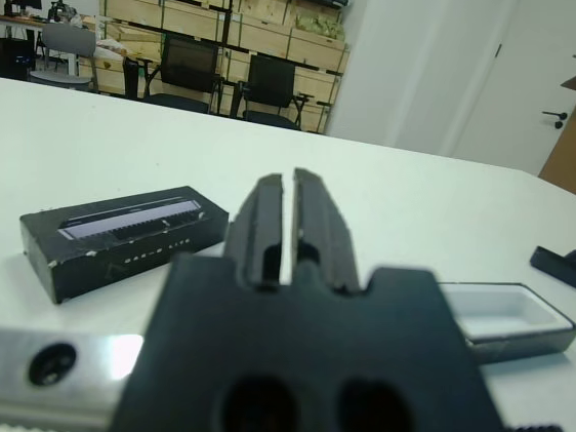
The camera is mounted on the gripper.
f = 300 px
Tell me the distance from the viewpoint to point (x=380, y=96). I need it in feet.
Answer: about 8.8 feet
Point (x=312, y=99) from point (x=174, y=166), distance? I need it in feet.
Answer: about 8.8 feet
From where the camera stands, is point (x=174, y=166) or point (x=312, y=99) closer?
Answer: point (x=174, y=166)
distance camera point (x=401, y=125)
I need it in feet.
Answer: about 9.2 feet
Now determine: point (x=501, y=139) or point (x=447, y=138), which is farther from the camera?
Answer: point (x=447, y=138)
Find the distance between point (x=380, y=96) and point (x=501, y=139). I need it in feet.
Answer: about 3.3 feet
